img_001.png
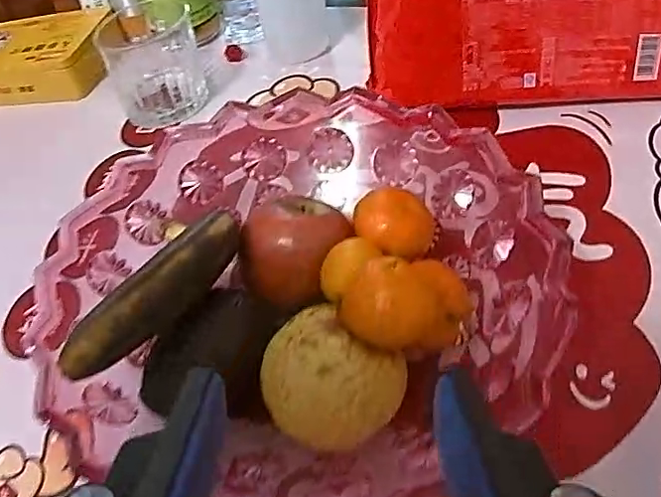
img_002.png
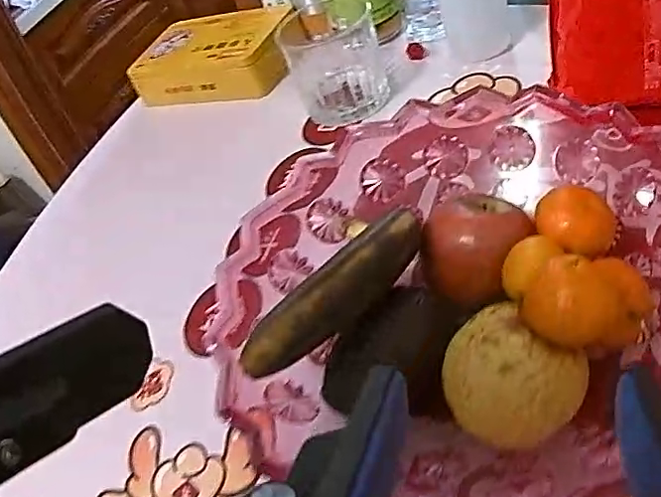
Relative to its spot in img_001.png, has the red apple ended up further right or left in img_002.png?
right
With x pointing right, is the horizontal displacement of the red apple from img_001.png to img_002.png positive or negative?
positive
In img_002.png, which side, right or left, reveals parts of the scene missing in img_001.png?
left
